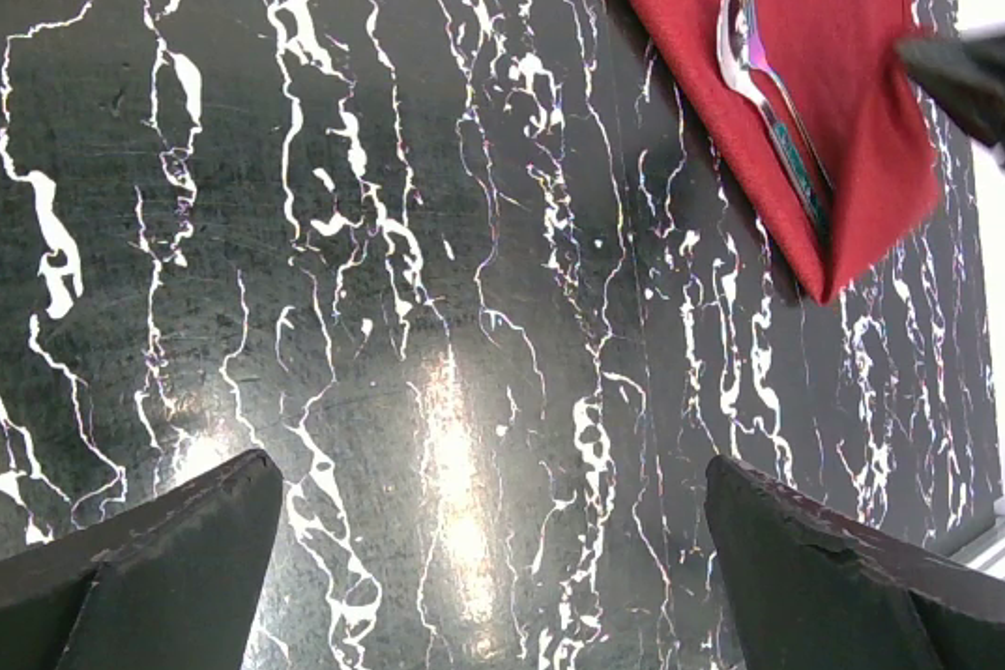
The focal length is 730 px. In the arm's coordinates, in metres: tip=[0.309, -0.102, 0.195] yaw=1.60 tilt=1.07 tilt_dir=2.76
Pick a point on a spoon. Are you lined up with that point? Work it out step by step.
Spoon: pixel (734, 29)
Going straight down, the gripper lands at: (232, 443)
Gap right in the image ≈ 0.305 m
Gap up in the image ≈ 0.272 m
Image right, in the arm's axes = (cos(yaw), sin(yaw)) = (cos(1.60), sin(1.60)) = (-0.029, 1.000)
Image up, in the arm's axes = (-sin(yaw), cos(yaw)) = (-1.000, -0.029)
Move = gap right · image right + gap up · image up = 0.305 · (-0.029, 1.000) + 0.272 · (-1.000, -0.029) = (-0.281, 0.297) m
Target = tip + move = (0.309, -0.102) + (-0.281, 0.297) = (0.028, 0.195) m
Length of the move = √((-0.281)² + 0.297²) = 0.409 m
Lined up (within 0.02 m)? 0.409 ≥ 0.02, so no
